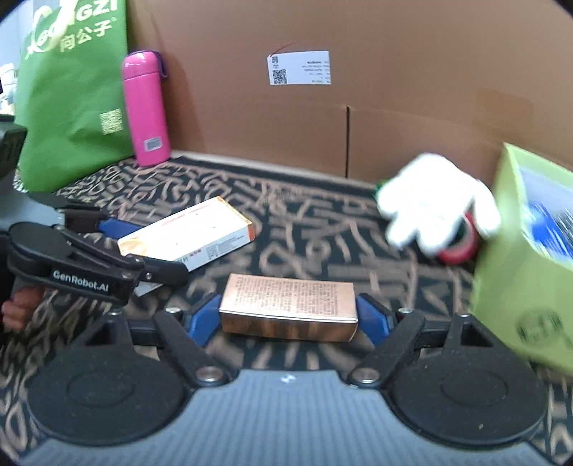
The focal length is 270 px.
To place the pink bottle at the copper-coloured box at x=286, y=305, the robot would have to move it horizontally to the right in the image.
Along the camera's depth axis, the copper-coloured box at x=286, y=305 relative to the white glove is closer.
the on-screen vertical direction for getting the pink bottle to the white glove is down
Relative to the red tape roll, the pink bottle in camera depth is farther.
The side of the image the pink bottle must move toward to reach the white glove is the right.
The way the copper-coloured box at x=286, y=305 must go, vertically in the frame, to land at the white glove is up.
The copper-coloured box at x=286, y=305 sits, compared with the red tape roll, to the left in the photo.
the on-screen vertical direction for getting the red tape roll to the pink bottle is up
